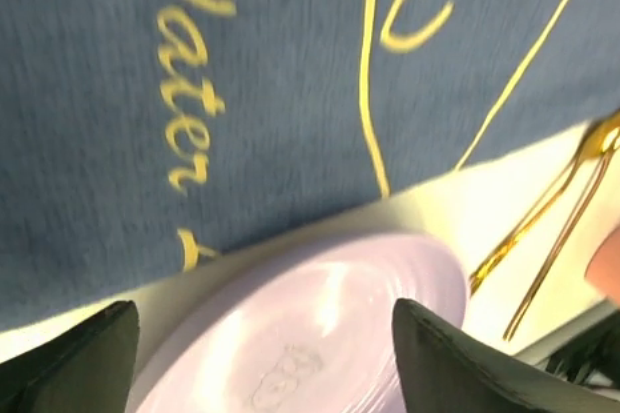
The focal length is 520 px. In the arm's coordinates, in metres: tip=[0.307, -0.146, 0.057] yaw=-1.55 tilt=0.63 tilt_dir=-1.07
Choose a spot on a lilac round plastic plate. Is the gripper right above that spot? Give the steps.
Lilac round plastic plate: pixel (277, 404)
Going straight down, the gripper lands at: (198, 245)
Gap right in the image ≈ 0.040 m
Gap up in the image ≈ -0.120 m
Image right, in the arm's axes = (cos(yaw), sin(yaw)) = (cos(-1.55), sin(-1.55)) = (0.021, -1.000)
Image up, in the arm's axes = (-sin(yaw), cos(yaw)) = (1.000, 0.021)
Move = gap right * image right + gap up * image up = 0.040 * (0.021, -1.000) + (-0.120) * (1.000, 0.021) = (-0.119, -0.043) m
New position = tip + move = (0.307, -0.146) + (-0.119, -0.043) = (0.188, -0.189) m
Length of the move = sqrt((-0.119)^2 + (-0.043)^2) = 0.127 m
Lined up (within 0.02 m)? 0.127 >= 0.02, so no
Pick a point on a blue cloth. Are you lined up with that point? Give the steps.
Blue cloth: pixel (68, 104)
Going straight down, the gripper lands at: (198, 245)
Gap right in the image ≈ -0.033 m
Gap up in the image ≈ 0.057 m
Image right, in the arm's axes = (cos(yaw), sin(yaw)) = (cos(-1.55), sin(-1.55)) = (0.021, -1.000)
Image up, in the arm's axes = (-sin(yaw), cos(yaw)) = (1.000, 0.021)
Move = gap right * image right + gap up * image up = -0.033 * (0.021, -1.000) + 0.057 * (1.000, 0.021) = (0.056, 0.034) m
New position = tip + move = (0.307, -0.146) + (0.056, 0.034) = (0.363, -0.112) m
Length of the move = sqrt(0.056^2 + 0.034^2) = 0.066 m
Lined up (within 0.02 m)? 0.066 >= 0.02, so no
